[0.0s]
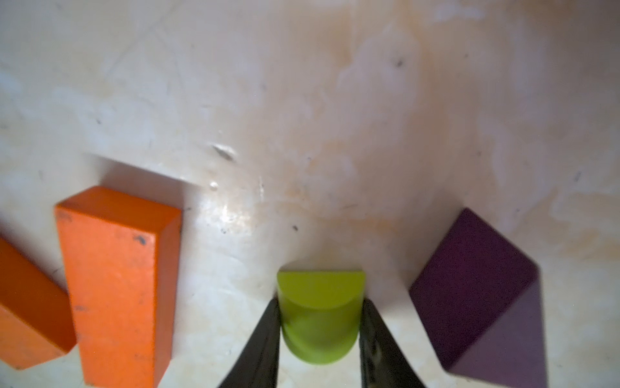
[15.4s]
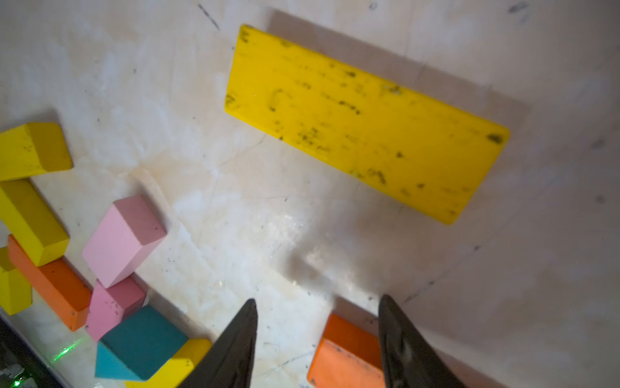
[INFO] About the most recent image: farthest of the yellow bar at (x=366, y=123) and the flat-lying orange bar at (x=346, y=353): The flat-lying orange bar
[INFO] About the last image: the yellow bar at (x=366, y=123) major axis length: 3.6 inches
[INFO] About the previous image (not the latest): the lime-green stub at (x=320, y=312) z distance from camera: 3.2 inches
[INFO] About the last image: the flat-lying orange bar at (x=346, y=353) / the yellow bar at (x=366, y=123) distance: 3.5 inches
